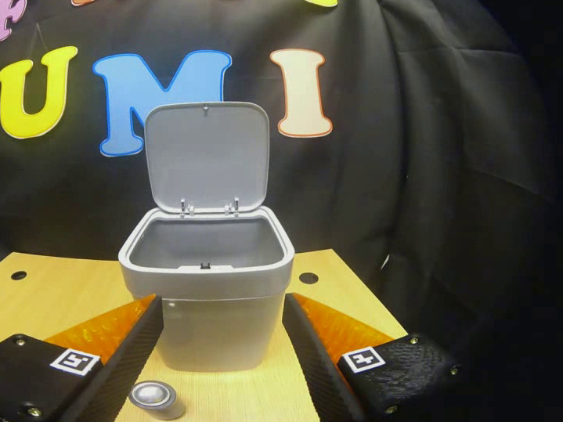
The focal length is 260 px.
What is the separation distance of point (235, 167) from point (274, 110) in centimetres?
35.1

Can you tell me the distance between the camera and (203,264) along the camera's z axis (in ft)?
1.521

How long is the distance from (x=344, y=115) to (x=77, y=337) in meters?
0.845

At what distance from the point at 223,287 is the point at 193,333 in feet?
0.336

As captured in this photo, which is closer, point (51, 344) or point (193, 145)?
point (51, 344)

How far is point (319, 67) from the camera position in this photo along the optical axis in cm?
66.1

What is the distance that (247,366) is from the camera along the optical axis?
35.8cm

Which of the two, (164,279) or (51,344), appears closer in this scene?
(51,344)

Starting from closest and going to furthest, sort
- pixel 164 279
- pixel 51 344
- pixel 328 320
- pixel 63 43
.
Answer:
pixel 51 344 → pixel 328 320 → pixel 164 279 → pixel 63 43

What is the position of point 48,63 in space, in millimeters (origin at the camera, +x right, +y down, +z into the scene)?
(-591, -445, 325)

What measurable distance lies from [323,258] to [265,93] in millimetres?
622

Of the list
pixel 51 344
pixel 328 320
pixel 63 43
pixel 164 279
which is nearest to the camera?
pixel 51 344

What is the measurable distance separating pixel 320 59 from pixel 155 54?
0.490 m

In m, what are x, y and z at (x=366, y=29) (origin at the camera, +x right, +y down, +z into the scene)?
(0.374, -0.741, 0.666)

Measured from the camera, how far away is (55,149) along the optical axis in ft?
1.421

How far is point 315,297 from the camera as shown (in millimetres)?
636

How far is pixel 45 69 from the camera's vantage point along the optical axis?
12.87 inches

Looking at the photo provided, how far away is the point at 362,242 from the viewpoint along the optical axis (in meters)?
0.921

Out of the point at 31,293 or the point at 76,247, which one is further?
the point at 76,247

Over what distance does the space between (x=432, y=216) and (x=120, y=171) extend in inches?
38.40

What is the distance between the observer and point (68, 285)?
1.473 feet

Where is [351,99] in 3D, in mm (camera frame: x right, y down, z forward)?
(248, -405, 734)

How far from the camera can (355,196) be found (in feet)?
2.783
